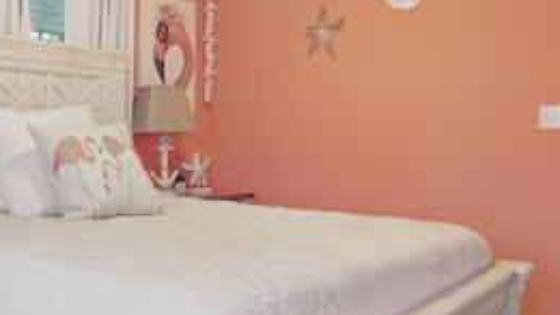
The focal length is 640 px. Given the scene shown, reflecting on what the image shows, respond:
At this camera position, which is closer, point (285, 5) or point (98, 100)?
point (98, 100)

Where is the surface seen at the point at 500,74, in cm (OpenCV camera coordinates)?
(114, -44, 349)

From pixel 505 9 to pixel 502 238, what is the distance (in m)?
1.19

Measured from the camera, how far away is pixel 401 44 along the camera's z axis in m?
3.81

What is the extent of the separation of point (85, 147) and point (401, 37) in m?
2.14

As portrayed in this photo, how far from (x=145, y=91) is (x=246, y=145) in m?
0.94

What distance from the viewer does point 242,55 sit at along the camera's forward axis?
4.43m

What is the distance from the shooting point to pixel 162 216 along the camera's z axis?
2445 mm

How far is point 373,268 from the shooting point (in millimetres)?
1647

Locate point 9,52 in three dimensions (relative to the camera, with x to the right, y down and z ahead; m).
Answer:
(-1.32, -0.51, 2.99)

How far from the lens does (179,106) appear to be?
380cm

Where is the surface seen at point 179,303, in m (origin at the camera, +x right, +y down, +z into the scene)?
(-0.20, 0.28, 1.25)

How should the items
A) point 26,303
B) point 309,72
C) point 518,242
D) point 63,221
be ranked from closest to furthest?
point 26,303 < point 63,221 < point 518,242 < point 309,72

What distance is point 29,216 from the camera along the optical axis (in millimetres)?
2313

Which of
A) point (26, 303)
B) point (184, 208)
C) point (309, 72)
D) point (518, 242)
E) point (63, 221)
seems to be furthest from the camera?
point (309, 72)

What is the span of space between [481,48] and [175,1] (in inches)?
77.5

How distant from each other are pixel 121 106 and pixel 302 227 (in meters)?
1.82

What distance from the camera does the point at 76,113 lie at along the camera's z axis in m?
2.85

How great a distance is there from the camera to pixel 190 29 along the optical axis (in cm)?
440

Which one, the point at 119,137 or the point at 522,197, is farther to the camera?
the point at 522,197

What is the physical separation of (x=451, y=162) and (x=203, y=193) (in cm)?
144

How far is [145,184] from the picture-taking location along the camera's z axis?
251cm
